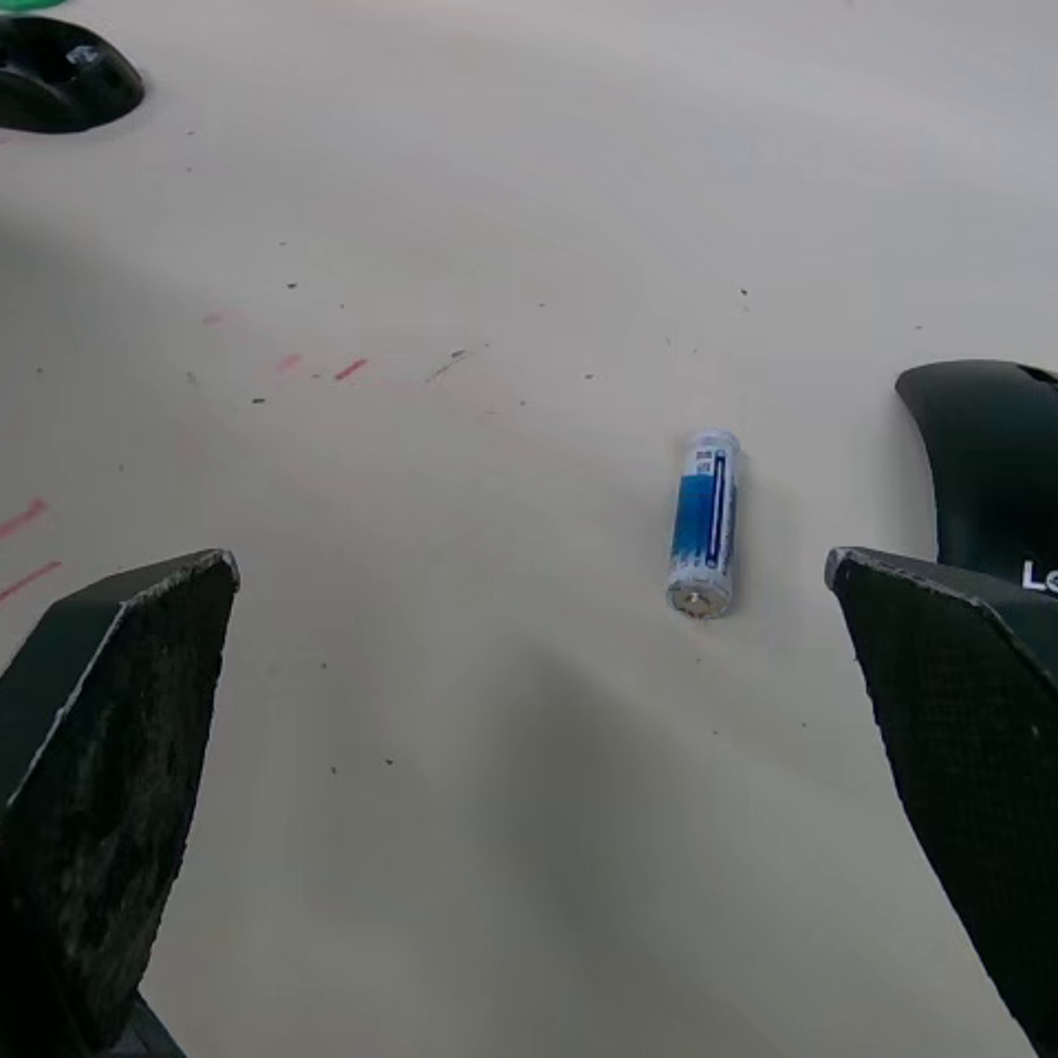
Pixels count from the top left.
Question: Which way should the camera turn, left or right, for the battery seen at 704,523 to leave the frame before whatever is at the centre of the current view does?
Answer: Left

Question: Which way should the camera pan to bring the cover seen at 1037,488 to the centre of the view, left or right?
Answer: Right

